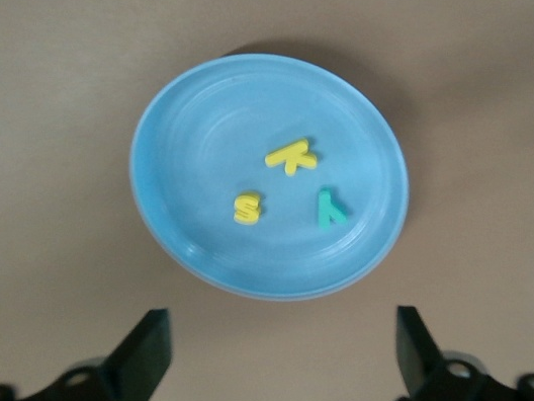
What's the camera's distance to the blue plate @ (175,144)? It's about 28.4cm away.
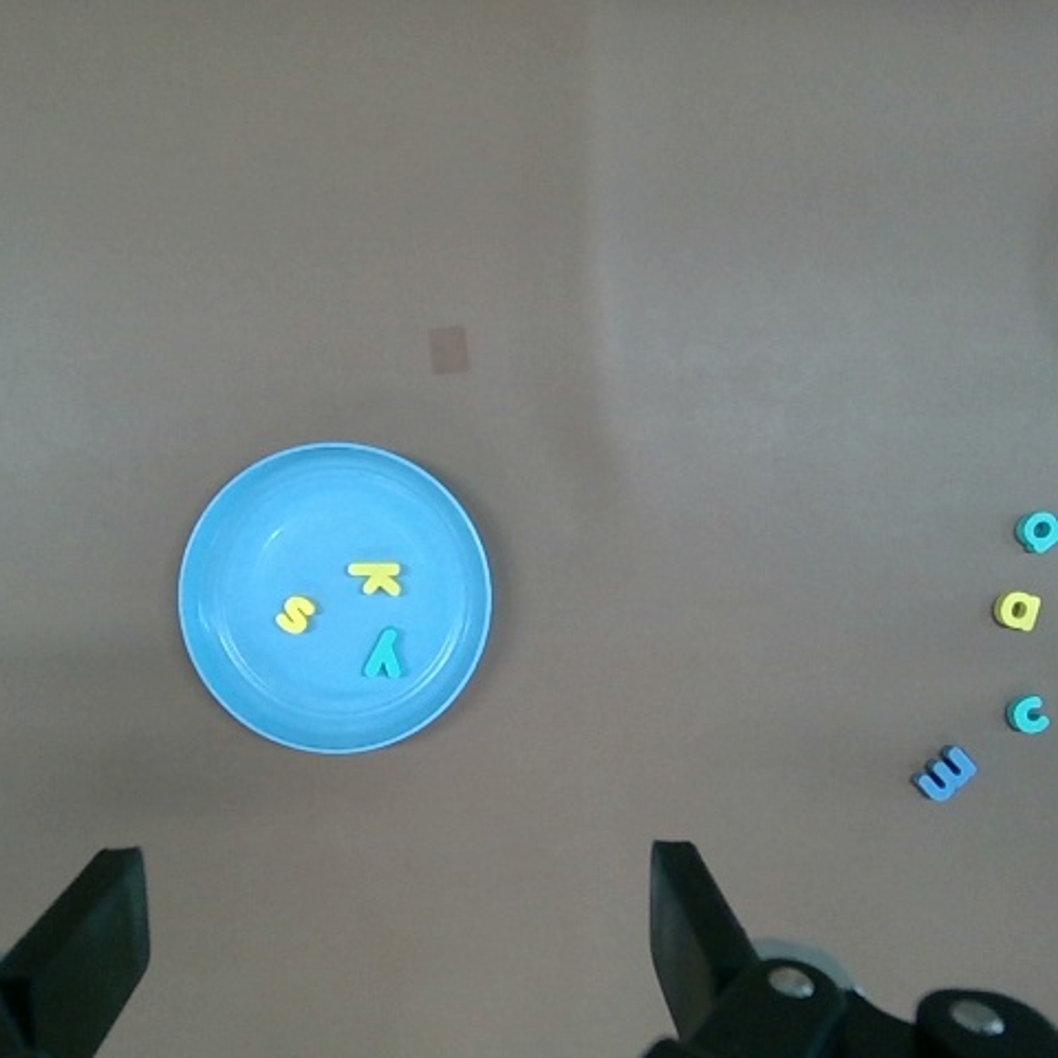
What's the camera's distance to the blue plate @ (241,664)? It's about 55.9cm away.
